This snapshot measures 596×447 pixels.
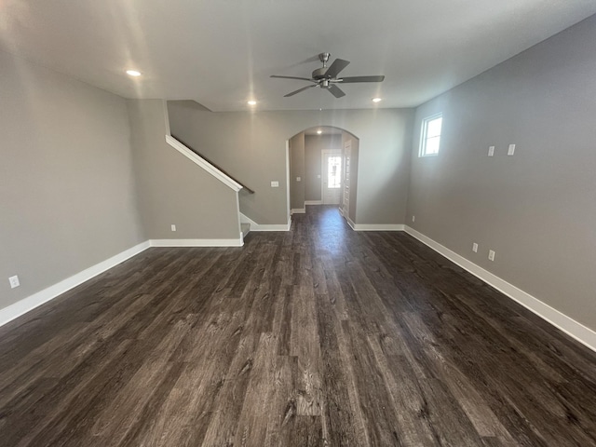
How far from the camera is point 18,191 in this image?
8.53 ft

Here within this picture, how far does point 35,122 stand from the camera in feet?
9.08

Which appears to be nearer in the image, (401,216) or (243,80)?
(243,80)

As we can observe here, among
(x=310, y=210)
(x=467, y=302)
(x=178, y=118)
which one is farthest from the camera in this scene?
(x=310, y=210)

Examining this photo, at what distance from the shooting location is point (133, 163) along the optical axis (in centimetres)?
438

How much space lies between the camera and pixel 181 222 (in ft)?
15.5

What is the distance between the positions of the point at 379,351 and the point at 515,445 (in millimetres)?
883

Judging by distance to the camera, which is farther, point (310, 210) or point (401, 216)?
point (310, 210)

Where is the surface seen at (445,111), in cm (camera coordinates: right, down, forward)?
(250, -190, 411)

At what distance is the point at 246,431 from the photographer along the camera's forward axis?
1424mm

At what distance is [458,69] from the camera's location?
123 inches

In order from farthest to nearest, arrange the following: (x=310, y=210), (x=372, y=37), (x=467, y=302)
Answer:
(x=310, y=210)
(x=467, y=302)
(x=372, y=37)

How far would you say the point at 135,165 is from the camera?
4.40m

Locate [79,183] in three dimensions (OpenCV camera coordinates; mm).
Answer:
(-2974, -539, 3312)

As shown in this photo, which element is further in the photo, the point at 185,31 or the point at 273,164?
the point at 273,164

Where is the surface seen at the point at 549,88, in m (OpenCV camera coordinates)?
(2.47, -1.33, 2.38)

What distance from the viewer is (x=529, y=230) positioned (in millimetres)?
2646

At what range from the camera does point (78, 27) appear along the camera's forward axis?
6.78 ft

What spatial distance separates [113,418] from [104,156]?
3667 mm

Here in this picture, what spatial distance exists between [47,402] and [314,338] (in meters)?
1.91

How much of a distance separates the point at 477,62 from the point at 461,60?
0.26 metres

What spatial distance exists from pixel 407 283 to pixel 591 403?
5.67 feet

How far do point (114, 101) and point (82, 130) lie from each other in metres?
0.87
